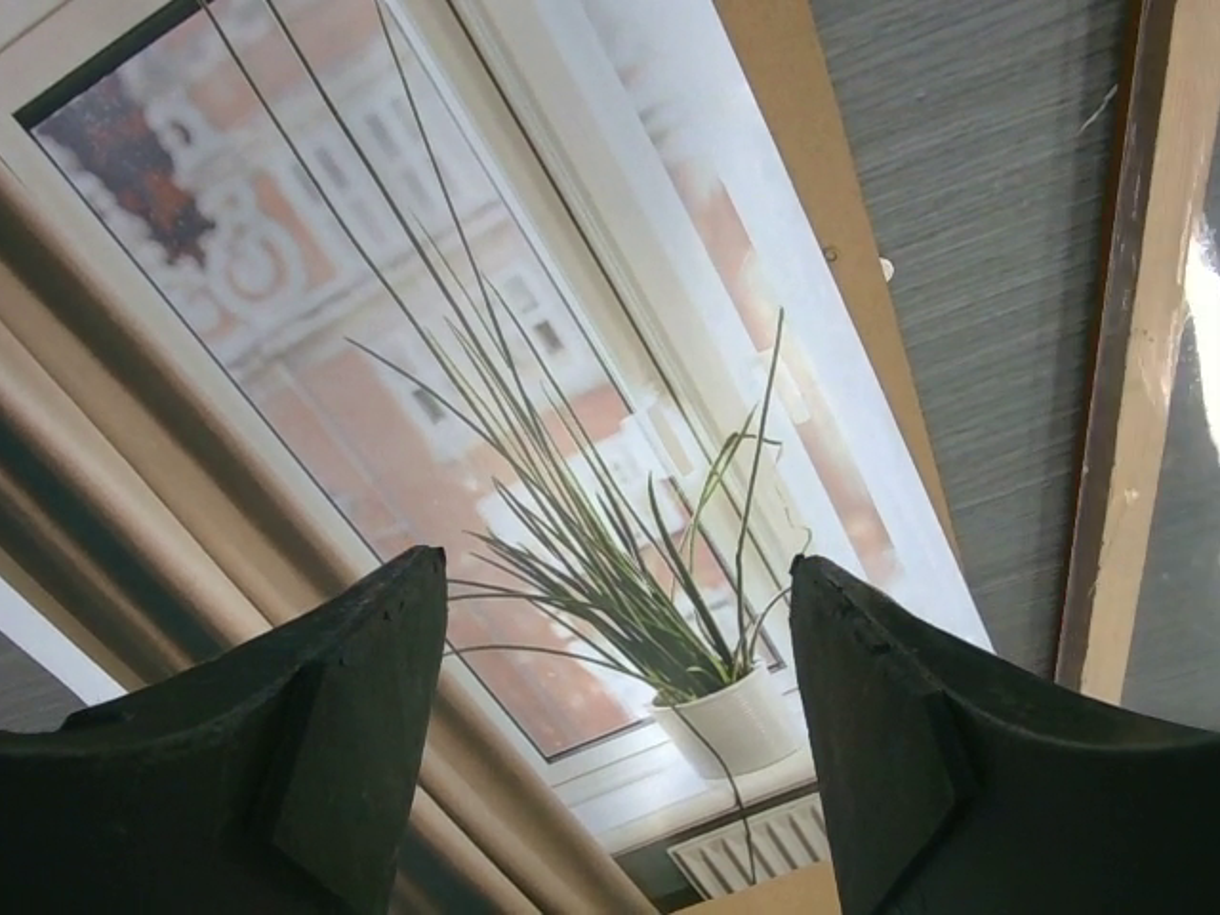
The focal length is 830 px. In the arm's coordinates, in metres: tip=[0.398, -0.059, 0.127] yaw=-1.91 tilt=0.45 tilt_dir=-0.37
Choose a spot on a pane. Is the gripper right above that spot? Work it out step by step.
Pane: pixel (176, 161)
Going straight down, the gripper lands at: (615, 379)
Error right in the image: about -0.114 m
Error up in the image: about 0.063 m
Image right, in the arm's axes = (cos(yaw), sin(yaw)) = (cos(-1.91), sin(-1.91)) = (-0.333, -0.943)
Image up, in the arm's axes = (-sin(yaw), cos(yaw)) = (0.943, -0.333)
Move = error right * image right + error up * image up = -0.114 * (-0.333, -0.943) + 0.063 * (0.943, -0.333) = (0.097, 0.087) m
New position = tip + move = (0.398, -0.059) + (0.097, 0.087) = (0.495, 0.028) m
Distance to move = sqrt(0.097^2 + 0.087^2) = 0.130 m
Lined up (within 0.02 m)? 0.130 >= 0.02, so no
